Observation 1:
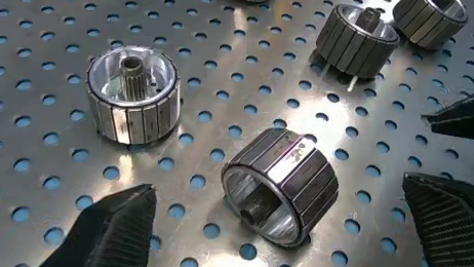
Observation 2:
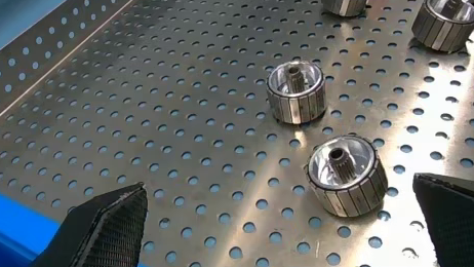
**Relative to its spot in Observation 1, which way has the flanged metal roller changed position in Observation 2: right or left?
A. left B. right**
B

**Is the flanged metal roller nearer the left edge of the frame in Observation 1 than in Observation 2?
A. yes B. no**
A

